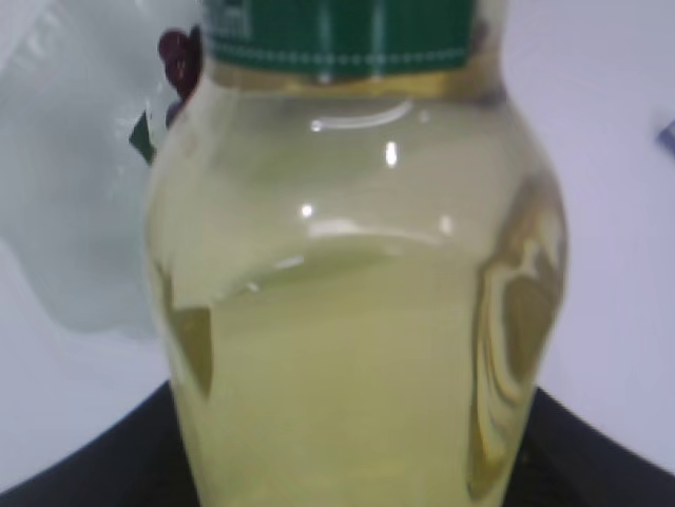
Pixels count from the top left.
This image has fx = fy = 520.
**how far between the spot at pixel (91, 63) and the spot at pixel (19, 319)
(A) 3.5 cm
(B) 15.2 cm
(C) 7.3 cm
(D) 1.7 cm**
B

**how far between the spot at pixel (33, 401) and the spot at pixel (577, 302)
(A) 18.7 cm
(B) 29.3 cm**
B

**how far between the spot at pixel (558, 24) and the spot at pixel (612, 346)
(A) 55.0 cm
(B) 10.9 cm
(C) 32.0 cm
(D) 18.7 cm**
D

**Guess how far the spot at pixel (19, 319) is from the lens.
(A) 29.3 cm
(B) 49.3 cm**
A

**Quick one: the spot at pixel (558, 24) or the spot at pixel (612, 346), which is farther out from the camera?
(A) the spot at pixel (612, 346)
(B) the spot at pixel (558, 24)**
B

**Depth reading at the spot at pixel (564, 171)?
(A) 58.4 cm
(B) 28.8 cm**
B

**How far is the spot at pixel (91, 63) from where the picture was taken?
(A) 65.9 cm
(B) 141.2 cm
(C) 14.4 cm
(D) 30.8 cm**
D

